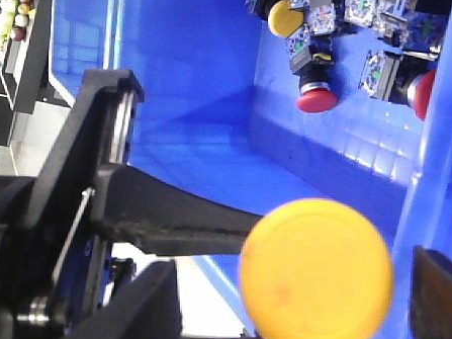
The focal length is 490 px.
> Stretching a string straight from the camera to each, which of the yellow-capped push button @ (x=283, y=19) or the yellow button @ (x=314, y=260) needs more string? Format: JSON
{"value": "the yellow-capped push button"}
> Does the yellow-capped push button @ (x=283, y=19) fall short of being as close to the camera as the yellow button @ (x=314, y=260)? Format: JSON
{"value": "yes"}
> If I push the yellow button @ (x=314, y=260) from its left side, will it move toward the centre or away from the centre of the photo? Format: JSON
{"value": "away from the centre"}
